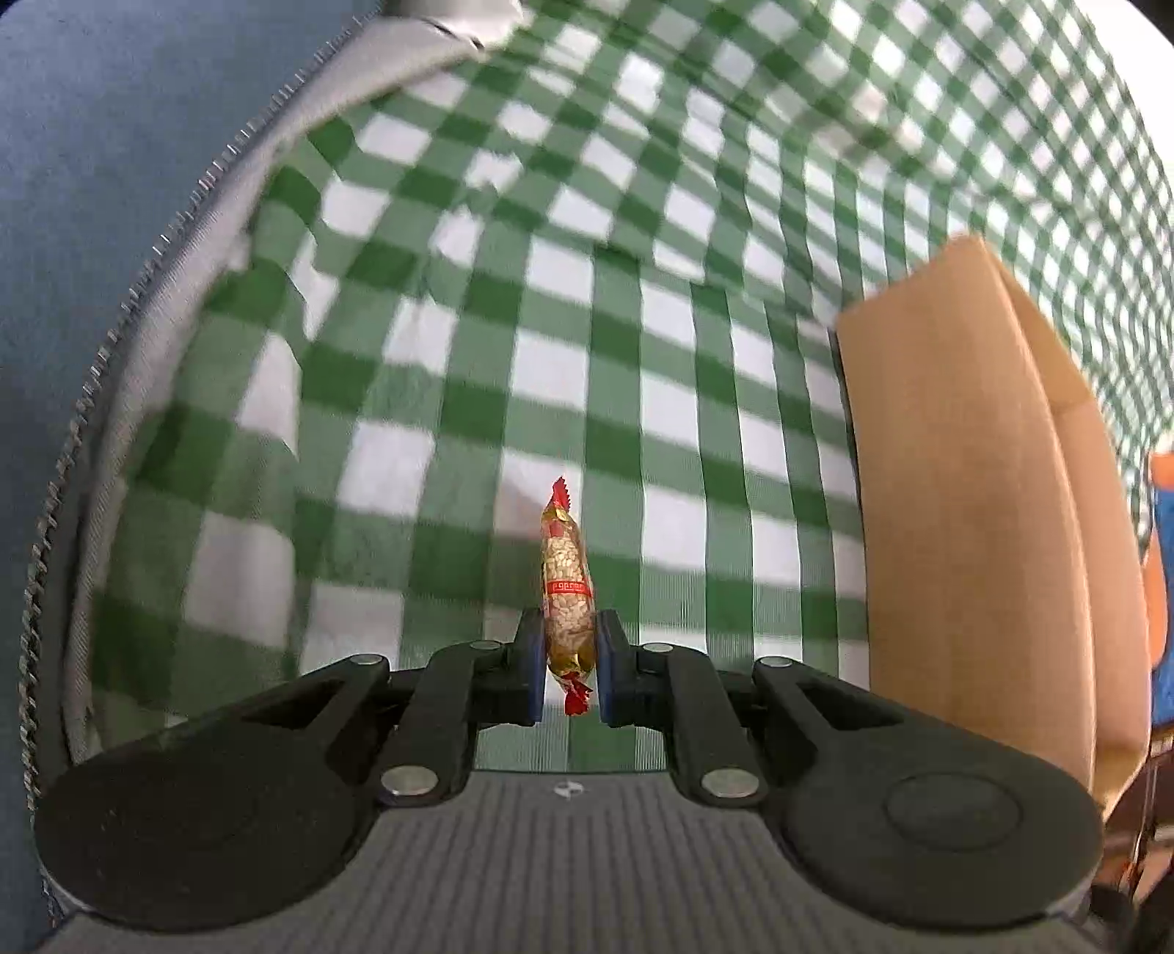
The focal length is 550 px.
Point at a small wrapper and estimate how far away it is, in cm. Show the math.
Pixel: (569, 604)
Opposite edges: (543, 598), (592, 595)
Apparent span = √((592 − 543)² + (598 − 595)²) = 49 px
Physical span ≈ 1.4 cm
Distance = focal length × physical span / apparent span = 550 × 1.4 / 49 = 15.7 cm
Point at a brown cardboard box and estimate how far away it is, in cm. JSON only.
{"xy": [1000, 548], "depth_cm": 20.1}
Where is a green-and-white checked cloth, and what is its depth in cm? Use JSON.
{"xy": [585, 253], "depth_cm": 26.1}
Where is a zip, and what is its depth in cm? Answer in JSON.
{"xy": [173, 236], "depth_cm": 14.0}
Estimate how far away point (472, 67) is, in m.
0.262
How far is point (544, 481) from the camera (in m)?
0.210
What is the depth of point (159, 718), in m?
0.106
